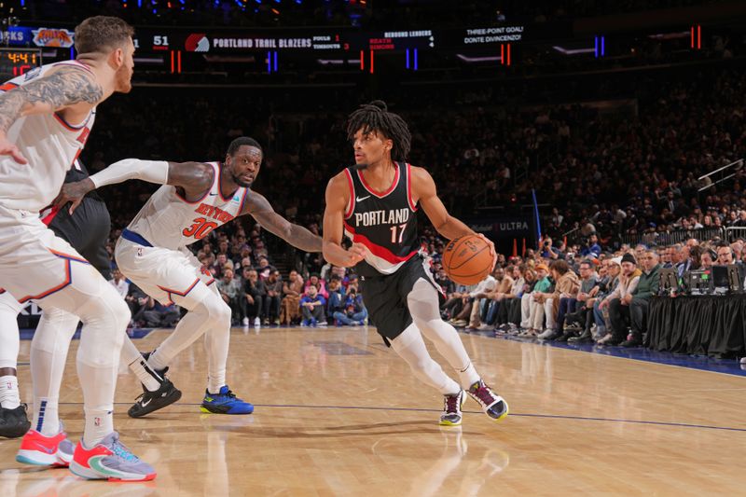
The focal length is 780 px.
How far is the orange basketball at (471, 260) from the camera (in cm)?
458.6
